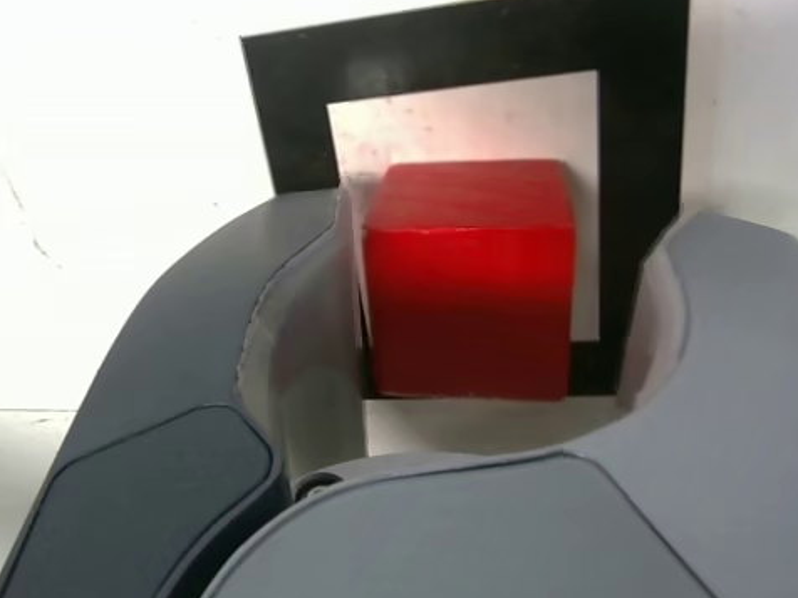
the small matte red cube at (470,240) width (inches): 1.5
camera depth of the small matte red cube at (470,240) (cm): 12.3
